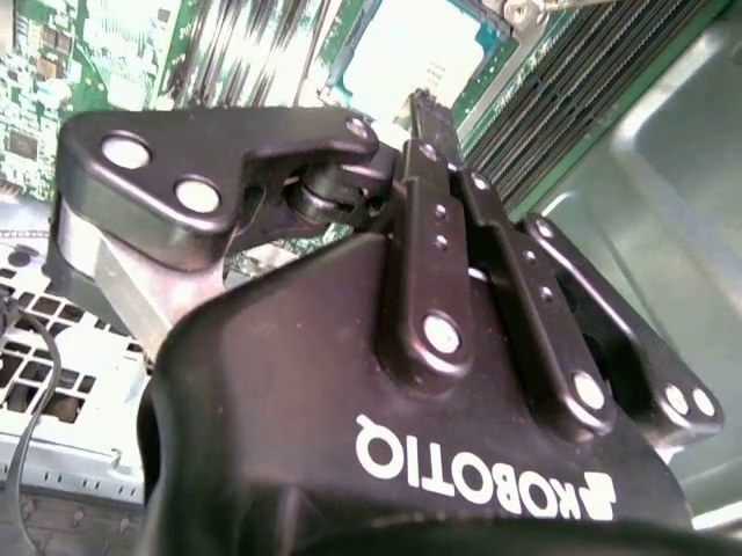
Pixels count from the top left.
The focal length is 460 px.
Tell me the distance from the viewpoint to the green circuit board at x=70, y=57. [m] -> 0.176 m.
